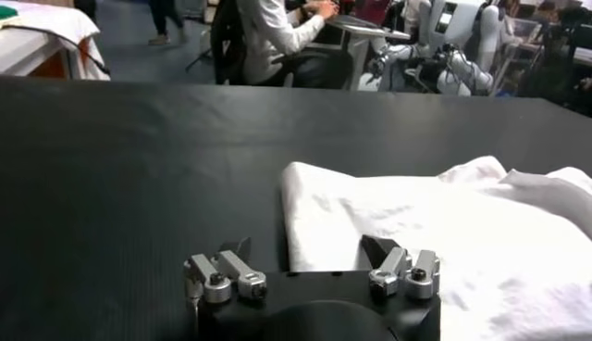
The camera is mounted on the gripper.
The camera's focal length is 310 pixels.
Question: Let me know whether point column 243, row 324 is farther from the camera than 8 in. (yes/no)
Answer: No

